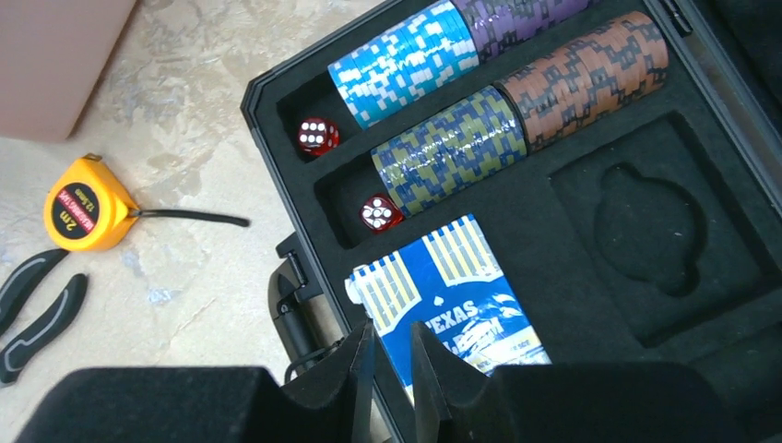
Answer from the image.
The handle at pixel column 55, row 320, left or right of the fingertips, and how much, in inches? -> 9.7 inches left
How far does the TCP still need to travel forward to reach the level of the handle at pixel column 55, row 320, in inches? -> 3.4 inches
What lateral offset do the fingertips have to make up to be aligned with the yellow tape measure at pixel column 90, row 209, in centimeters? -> 21.0 centimeters left
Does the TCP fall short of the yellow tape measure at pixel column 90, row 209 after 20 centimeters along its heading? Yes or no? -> no
